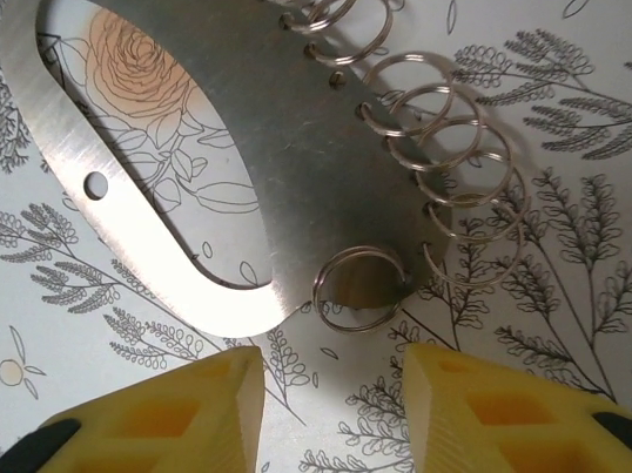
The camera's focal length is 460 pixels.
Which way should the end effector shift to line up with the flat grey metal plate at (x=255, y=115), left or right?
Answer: That's left.
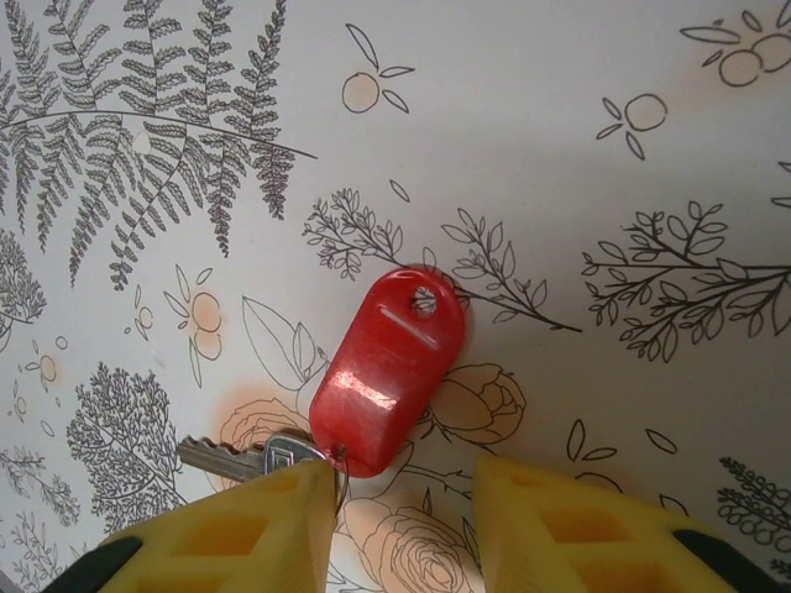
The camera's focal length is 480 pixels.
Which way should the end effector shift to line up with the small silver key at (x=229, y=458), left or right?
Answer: That's left.
